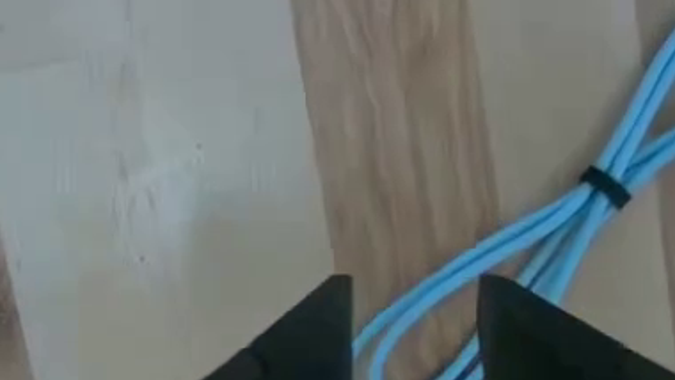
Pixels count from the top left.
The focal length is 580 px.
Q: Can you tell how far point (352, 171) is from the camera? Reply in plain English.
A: Point (352, 171) has a depth from the camera of 0.155 m.
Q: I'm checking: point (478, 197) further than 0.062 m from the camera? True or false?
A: True
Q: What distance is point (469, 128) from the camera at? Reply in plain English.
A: Point (469, 128) sits 0.153 m from the camera.
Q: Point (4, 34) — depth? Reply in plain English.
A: The camera sees point (4, 34) at a depth of 0.155 m.
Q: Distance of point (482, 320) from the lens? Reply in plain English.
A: The distance between the camera and point (482, 320) comes out to 0.101 m.
